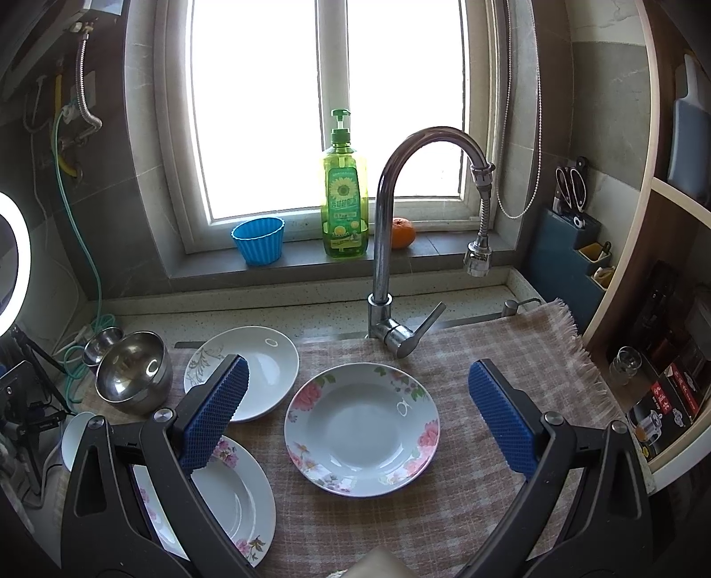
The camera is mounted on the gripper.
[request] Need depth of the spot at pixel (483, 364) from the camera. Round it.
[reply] 4 in
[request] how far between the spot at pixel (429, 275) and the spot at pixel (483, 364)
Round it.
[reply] 19 in
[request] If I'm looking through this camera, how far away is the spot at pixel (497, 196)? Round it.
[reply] 23 in
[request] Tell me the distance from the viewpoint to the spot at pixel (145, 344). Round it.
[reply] 13 in
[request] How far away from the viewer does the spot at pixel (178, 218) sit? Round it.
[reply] 21 in
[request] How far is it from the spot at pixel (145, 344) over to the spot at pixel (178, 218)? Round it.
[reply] 13 in
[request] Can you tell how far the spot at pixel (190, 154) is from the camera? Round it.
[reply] 19 in
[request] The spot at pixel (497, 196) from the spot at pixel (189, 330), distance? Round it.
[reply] 30 in
